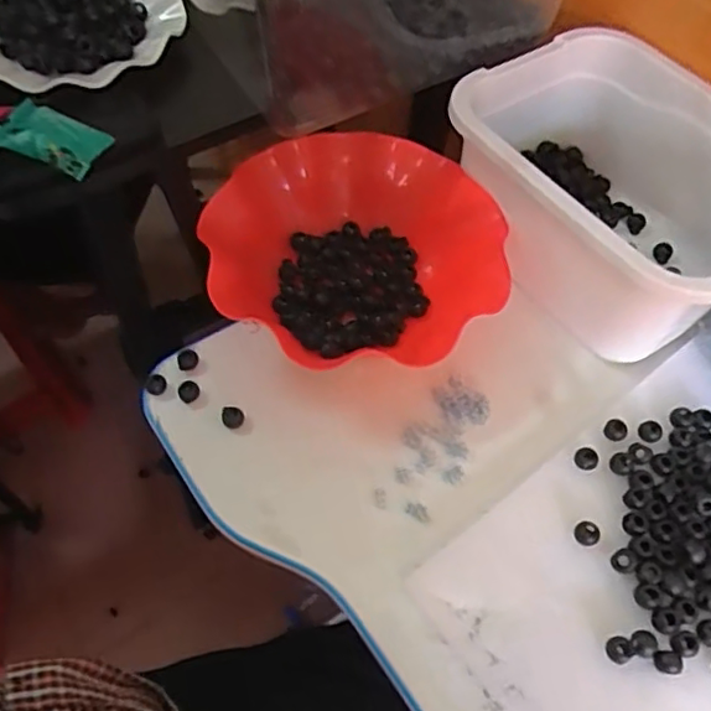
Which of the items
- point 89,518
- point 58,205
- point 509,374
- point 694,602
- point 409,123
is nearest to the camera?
point 694,602

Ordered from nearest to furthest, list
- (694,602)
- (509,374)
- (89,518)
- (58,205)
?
(694,602), (58,205), (509,374), (89,518)

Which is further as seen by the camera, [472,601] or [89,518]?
[89,518]

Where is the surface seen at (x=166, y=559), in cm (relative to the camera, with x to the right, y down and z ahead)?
(-31.5, 34.0, 113.2)

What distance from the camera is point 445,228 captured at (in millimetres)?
585

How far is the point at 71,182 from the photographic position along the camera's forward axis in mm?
476

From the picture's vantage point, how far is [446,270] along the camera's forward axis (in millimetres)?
567

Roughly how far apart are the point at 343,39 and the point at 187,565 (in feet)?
2.823

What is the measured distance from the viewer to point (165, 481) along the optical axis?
3.834 ft

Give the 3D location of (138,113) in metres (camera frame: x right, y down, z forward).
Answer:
(-0.171, -0.190, 0.538)

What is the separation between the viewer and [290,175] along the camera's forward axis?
0.632 metres

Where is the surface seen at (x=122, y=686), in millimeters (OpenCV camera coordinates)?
(-135, 192, 390)

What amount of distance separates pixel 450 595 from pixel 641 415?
195mm

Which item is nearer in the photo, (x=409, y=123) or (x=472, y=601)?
(x=472, y=601)

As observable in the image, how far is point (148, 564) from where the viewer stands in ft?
3.696

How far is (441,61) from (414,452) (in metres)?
0.310

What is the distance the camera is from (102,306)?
1383 mm

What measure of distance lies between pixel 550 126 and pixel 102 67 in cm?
39.1

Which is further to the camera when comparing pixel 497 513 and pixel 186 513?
pixel 186 513

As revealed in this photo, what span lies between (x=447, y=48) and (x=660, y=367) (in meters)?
0.302

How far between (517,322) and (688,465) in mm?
164

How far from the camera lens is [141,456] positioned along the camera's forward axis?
3.843 ft

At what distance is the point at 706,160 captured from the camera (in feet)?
1.956
